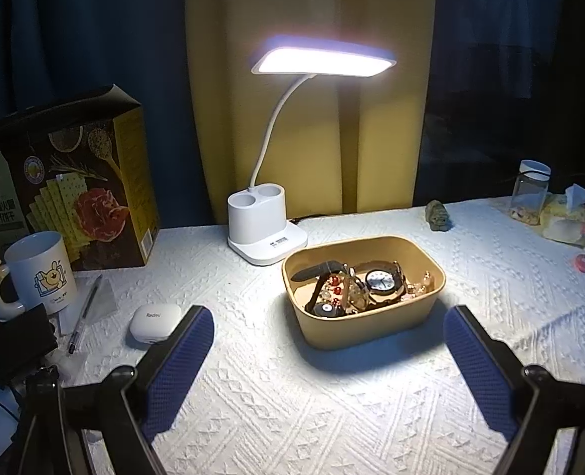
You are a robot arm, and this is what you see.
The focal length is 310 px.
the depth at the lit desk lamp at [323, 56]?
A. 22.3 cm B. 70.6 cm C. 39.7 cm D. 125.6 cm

A

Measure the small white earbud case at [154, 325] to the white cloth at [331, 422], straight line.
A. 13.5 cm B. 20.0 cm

B

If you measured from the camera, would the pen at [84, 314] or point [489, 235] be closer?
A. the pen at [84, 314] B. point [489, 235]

A

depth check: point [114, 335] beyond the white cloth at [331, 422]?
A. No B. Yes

B

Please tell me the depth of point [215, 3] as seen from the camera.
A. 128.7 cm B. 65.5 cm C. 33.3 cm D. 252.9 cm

C

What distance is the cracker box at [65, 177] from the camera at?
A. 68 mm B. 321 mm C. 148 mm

B

